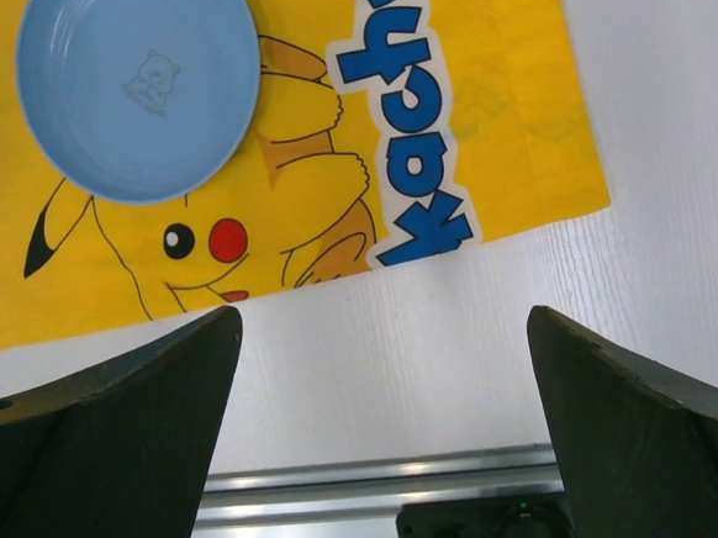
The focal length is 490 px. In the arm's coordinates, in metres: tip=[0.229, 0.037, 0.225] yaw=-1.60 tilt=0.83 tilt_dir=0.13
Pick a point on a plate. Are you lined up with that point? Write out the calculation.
Plate: at (138, 53)
Spot straight below the gripper: (433, 257)
Offset right in the picture ≈ -0.233 m
Offset up in the picture ≈ 0.155 m
Picture right, in the arm's axes = (cos(yaw), sin(yaw)) = (cos(-1.60), sin(-1.60)) = (-0.029, -1.000)
Picture up, in the arm's axes = (-sin(yaw), cos(yaw)) = (1.000, -0.029)
Move = offset right * picture right + offset up * picture up = -0.233 * (-0.029, -1.000) + 0.155 * (1.000, -0.029) = (0.162, 0.229) m
Target = tip + move = (0.229, 0.037) + (0.162, 0.229) = (0.391, 0.266) m
Distance to move = sqrt(0.162^2 + 0.229^2) = 0.281 m
Lined up (within 0.02 m)? 0.281 >= 0.02, so no
